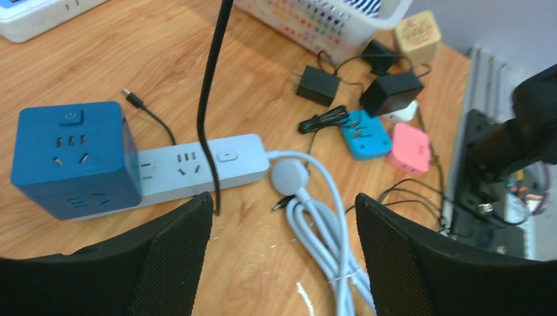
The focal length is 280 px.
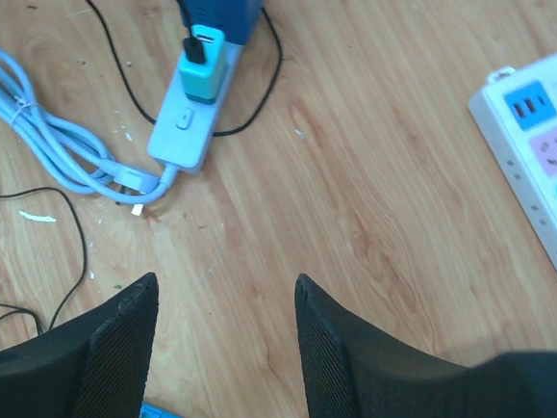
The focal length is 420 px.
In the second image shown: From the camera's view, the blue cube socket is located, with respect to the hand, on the right.
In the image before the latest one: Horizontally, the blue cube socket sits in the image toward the left.
